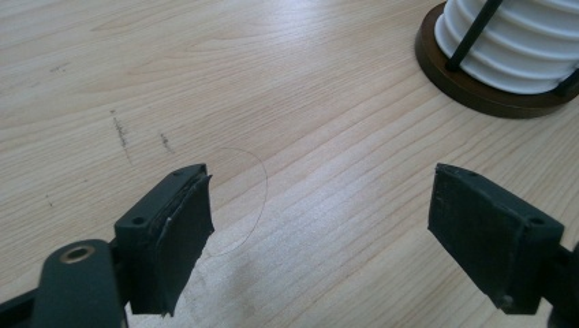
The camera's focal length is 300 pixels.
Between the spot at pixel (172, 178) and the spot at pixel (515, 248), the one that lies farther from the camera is the spot at pixel (172, 178).
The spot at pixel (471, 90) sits 7.1 in from the camera.
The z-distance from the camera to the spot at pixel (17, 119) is 6.9 in.
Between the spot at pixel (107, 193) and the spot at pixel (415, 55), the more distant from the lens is the spot at pixel (415, 55).
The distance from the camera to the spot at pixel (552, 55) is 6.0 in.
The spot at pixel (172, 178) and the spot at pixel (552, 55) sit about 7.6 in from each other.
